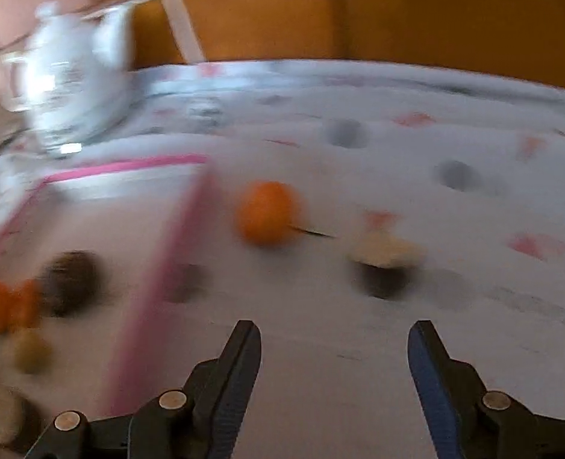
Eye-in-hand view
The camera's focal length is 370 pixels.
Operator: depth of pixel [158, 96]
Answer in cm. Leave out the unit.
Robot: 48.4
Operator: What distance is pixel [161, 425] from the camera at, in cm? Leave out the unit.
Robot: 7.0
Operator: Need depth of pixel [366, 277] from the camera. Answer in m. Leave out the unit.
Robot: 0.200
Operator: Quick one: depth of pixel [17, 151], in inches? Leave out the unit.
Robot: 18.4
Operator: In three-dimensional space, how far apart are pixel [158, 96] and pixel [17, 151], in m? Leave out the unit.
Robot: 0.254
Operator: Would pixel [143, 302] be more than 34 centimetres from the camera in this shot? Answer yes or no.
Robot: no
